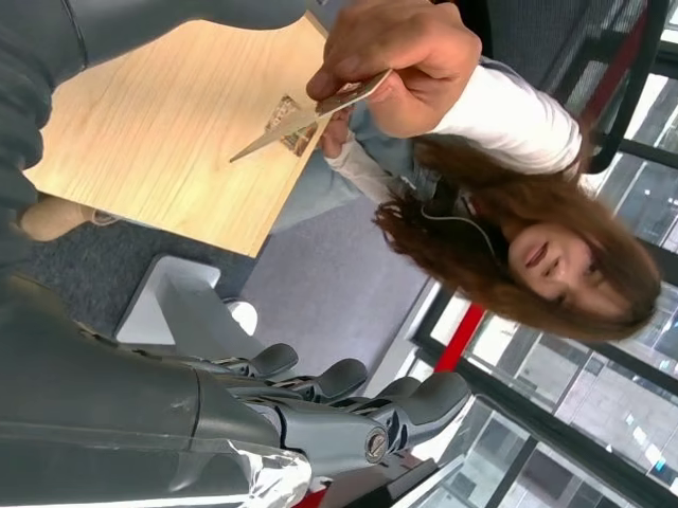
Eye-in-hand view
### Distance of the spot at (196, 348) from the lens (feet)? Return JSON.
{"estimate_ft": 4.5}

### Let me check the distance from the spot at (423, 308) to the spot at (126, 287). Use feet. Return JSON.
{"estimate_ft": 8.5}

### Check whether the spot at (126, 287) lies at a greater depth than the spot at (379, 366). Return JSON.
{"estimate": false}

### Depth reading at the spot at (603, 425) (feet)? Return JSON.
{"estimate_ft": 10.0}

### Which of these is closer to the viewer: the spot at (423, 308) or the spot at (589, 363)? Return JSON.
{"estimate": "spot at (589, 363)"}

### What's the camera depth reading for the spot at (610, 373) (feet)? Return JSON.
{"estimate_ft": 10.1}

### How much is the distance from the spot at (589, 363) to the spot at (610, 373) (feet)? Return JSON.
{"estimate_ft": 0.5}

